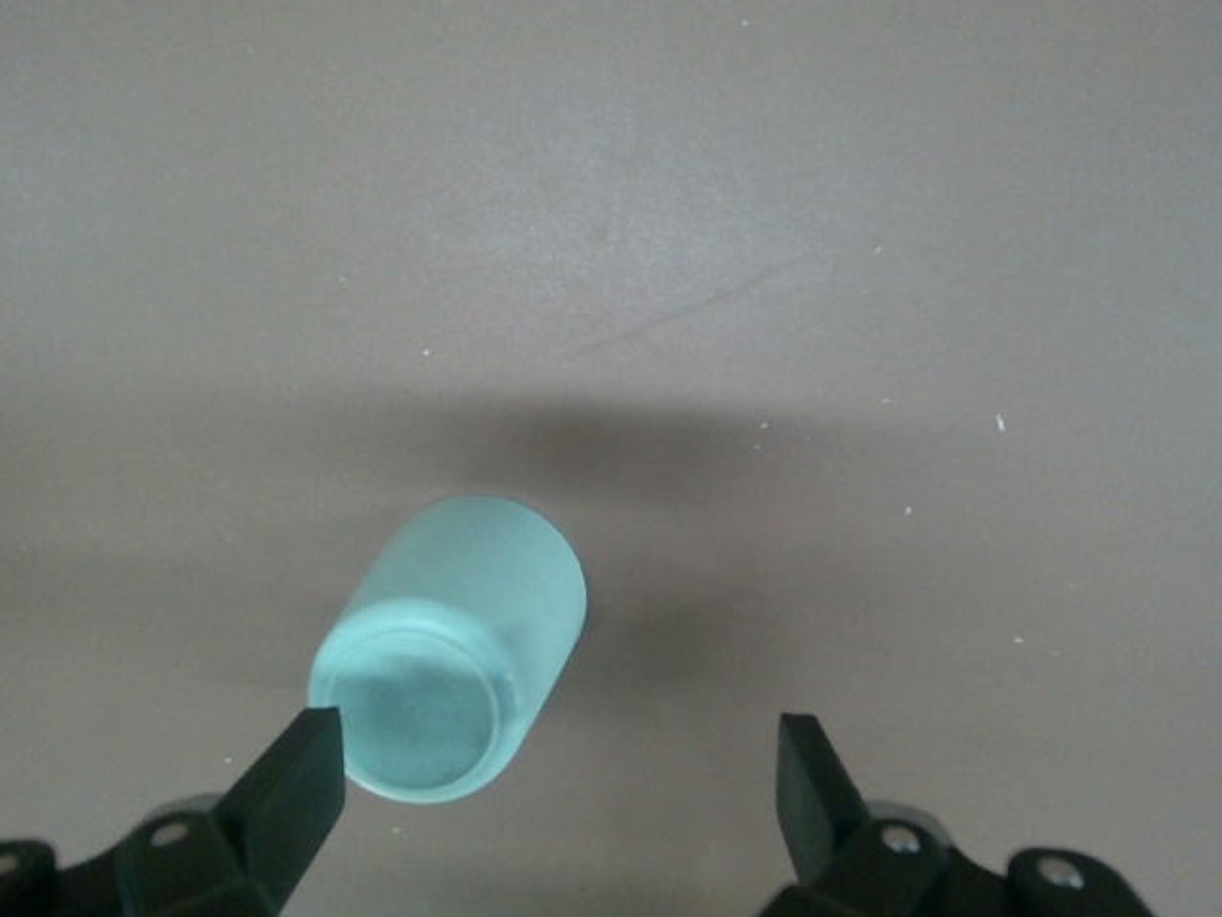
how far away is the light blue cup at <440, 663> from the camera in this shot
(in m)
0.182
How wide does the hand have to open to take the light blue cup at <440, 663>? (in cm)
5.7
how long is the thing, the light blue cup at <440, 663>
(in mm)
100
